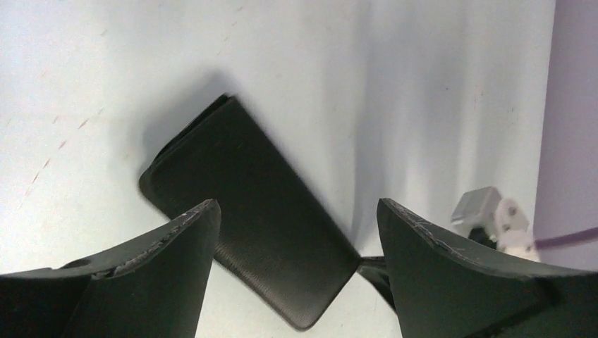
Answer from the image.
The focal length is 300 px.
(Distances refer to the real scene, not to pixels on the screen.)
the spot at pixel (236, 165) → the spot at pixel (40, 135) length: 5 in
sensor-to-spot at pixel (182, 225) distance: 4 in
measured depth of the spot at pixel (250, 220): 11 in
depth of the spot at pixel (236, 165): 10 in
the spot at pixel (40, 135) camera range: 8 in
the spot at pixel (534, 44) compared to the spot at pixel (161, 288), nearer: the spot at pixel (161, 288)
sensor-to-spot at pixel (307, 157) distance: 12 in
